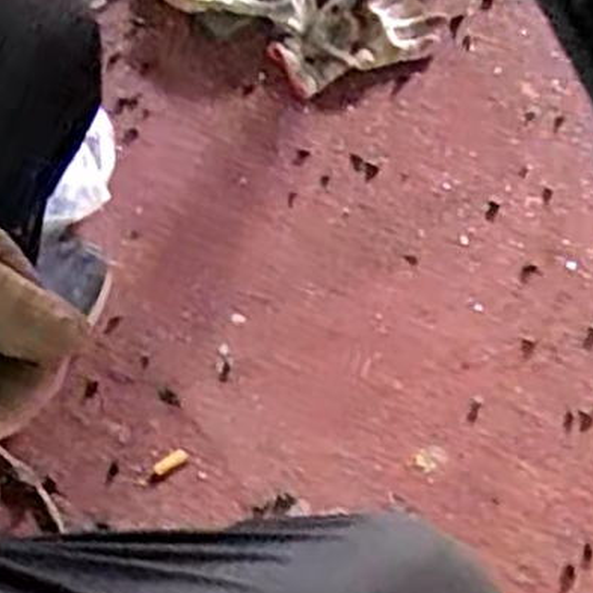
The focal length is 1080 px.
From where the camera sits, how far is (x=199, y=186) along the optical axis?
45.49 inches

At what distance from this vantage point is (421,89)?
1200mm

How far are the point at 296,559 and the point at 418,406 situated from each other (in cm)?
55.8

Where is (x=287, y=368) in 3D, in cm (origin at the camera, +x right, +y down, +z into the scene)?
(-0.9, 7.0, 106.2)

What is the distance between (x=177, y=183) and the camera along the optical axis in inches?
45.29

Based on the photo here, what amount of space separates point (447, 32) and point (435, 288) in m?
0.325

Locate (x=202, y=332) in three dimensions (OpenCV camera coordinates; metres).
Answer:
(-0.093, 0.036, 1.075)

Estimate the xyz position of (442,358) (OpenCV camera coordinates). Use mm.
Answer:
(142, 60, 1069)

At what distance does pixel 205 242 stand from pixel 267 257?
0.218 ft

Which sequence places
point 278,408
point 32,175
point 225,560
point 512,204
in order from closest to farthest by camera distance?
point 225,560
point 32,175
point 278,408
point 512,204

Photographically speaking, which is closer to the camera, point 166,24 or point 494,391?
point 494,391

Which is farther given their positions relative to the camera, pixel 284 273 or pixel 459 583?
pixel 284 273

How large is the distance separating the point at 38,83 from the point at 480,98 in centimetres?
71.3

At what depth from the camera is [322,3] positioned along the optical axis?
122.6 centimetres

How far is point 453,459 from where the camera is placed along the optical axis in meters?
1.022

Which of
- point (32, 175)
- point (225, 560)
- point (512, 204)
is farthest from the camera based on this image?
point (512, 204)

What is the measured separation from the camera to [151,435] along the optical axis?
40.39 inches

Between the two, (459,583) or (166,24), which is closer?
(459,583)

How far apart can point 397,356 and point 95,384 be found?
0.293 metres

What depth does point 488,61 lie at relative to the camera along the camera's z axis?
123.8 centimetres

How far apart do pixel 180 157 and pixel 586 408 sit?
490 millimetres

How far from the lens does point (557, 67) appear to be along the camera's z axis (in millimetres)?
1236

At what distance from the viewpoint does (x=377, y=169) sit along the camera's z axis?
3.799 feet
